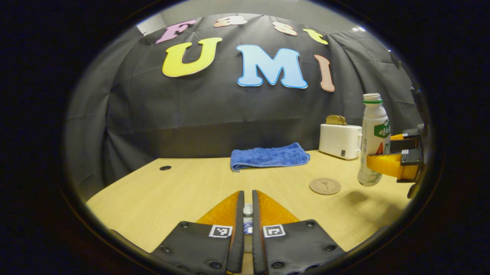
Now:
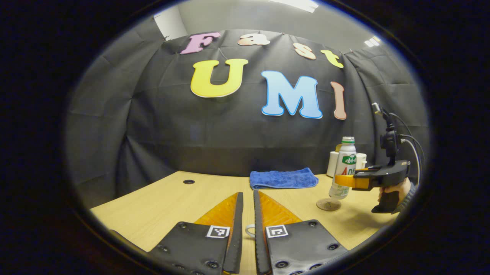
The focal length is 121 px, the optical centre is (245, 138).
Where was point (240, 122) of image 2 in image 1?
[214, 97]
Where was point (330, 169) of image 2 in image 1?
[324, 144]
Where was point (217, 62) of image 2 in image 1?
[190, 43]
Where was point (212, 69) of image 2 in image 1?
[185, 50]
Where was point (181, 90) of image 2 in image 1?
[153, 74]
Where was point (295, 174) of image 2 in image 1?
[282, 150]
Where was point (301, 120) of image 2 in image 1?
[284, 90]
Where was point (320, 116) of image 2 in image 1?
[305, 86]
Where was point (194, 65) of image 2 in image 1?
[167, 50]
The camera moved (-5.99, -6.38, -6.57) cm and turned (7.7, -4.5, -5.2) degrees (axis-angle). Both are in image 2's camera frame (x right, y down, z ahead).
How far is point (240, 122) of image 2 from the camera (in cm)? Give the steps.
Same point in image 1: (214, 97)
Lens distortion: too large to triangulate
Depth by eye ≈ 64.0 cm
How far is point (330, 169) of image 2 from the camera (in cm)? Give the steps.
Same point in image 1: (324, 144)
Lens distortion: too large to triangulate
Depth by eye ≈ 57.9 cm
